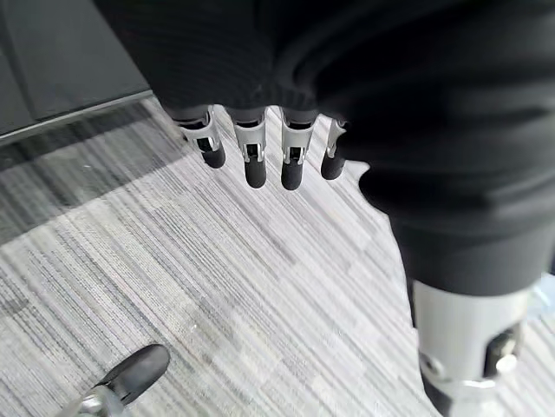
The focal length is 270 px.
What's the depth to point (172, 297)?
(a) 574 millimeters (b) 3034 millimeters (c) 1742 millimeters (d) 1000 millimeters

a

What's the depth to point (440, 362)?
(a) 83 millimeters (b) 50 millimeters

a

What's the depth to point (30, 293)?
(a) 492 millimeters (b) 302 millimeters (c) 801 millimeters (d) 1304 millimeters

a

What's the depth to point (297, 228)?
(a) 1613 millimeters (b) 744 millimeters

b

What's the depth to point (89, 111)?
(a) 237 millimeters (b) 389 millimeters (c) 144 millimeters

b

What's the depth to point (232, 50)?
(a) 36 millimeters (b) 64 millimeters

b

